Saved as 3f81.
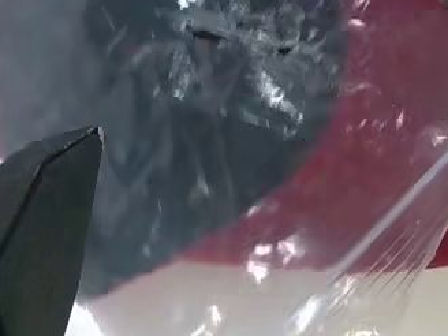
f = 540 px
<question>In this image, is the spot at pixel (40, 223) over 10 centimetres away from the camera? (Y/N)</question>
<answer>N.</answer>
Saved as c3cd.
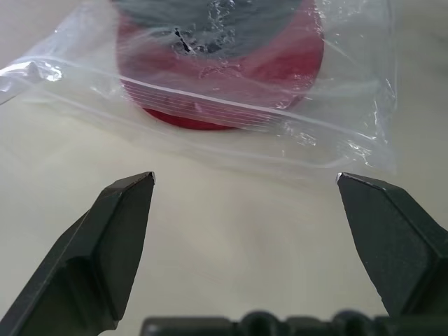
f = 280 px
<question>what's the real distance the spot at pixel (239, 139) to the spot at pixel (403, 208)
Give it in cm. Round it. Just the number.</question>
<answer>15</answer>
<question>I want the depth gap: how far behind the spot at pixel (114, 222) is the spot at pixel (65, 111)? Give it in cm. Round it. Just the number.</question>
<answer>14</answer>
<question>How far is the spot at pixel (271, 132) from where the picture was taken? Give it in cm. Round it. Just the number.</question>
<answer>21</answer>
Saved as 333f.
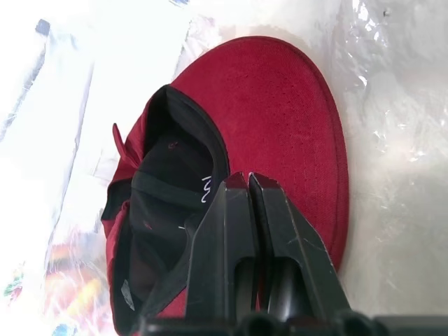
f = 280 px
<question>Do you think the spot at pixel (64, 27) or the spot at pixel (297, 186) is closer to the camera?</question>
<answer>spot at pixel (297, 186)</answer>
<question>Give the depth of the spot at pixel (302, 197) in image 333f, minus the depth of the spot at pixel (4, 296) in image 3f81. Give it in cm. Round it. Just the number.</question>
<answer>5</answer>
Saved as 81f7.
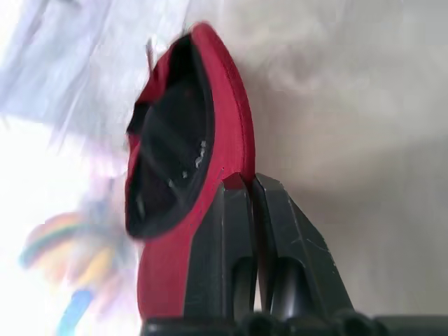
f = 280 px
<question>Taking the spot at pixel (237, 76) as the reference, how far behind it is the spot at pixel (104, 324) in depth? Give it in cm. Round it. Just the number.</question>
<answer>17</answer>
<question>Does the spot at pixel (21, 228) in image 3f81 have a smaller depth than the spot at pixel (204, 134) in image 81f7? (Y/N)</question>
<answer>Y.</answer>
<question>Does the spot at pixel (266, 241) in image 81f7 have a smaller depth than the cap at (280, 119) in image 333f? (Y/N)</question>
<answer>Y.</answer>
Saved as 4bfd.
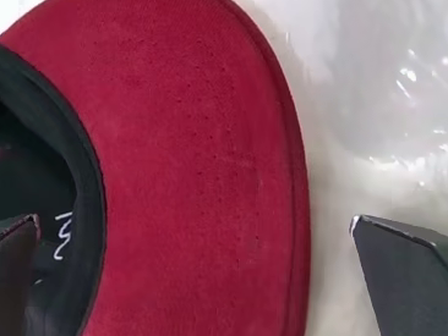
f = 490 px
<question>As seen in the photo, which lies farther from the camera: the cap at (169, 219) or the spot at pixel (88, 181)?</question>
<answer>spot at pixel (88, 181)</answer>
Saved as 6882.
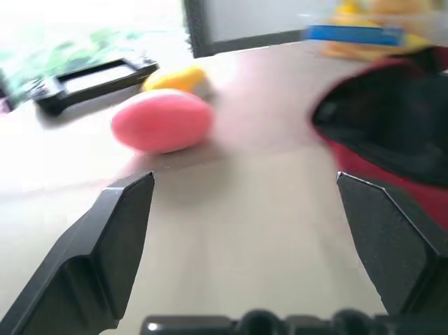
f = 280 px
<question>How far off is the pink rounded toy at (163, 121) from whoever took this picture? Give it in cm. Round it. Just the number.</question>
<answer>25</answer>
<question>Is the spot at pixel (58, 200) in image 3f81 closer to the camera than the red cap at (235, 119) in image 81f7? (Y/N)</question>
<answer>Y.</answer>
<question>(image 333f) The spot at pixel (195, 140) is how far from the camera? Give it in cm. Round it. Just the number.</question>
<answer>21</answer>
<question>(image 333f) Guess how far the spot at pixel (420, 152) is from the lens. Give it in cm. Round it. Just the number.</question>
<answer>9</answer>
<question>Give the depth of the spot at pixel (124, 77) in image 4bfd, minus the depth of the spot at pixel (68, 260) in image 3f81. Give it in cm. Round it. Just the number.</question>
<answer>7</answer>
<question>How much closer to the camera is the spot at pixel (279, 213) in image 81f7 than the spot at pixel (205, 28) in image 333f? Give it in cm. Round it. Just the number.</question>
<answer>19</answer>
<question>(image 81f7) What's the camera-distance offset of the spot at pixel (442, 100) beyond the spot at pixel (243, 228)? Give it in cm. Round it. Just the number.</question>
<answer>3</answer>
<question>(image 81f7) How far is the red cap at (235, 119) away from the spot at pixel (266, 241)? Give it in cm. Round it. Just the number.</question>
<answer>5</answer>
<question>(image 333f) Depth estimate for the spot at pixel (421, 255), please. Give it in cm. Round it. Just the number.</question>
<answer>9</answer>
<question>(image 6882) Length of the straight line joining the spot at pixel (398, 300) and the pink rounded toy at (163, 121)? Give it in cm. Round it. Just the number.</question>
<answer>22</answer>
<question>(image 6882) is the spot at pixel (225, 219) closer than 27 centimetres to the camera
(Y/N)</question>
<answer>Y.</answer>
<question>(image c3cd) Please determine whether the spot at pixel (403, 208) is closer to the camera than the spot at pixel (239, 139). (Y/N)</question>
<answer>Y.</answer>
